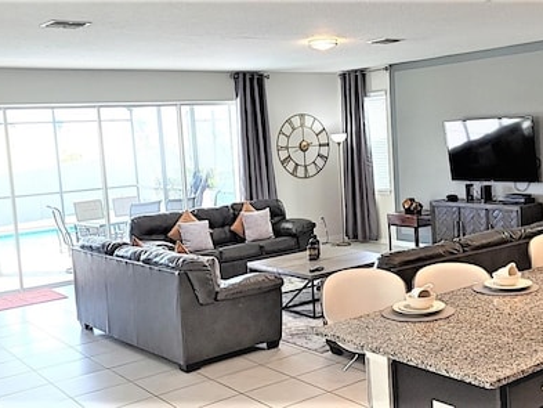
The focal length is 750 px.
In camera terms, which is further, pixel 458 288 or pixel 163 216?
pixel 163 216

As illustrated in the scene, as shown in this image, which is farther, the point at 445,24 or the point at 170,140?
the point at 170,140

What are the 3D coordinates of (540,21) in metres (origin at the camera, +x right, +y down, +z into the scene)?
(2.37, -1.61, 6.42)

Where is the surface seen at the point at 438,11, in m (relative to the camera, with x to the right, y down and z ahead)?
(1.27, -1.47, 5.62)

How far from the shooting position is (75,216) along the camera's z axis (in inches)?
386

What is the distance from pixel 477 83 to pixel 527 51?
825mm

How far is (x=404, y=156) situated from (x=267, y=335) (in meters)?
5.04

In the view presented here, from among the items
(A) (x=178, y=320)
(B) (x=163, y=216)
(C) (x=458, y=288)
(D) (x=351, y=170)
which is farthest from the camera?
(D) (x=351, y=170)

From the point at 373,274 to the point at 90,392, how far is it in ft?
7.83

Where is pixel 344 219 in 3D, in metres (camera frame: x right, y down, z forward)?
(1.10, 0.23, 11.17)

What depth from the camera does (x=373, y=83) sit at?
10.7 metres

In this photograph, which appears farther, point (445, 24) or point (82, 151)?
point (82, 151)

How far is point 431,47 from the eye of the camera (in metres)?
8.21

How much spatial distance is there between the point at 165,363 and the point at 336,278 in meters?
2.26

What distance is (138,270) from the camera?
5947 millimetres

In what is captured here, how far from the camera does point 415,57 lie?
365 inches

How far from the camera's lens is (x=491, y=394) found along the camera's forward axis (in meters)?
2.46

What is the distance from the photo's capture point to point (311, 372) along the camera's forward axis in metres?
5.33

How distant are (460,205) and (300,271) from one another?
308 centimetres

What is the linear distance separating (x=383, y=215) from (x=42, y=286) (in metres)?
4.76

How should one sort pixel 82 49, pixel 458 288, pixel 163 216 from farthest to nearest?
1. pixel 163 216
2. pixel 82 49
3. pixel 458 288

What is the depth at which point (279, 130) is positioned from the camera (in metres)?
10.9

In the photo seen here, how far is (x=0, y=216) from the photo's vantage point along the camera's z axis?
9.52 m
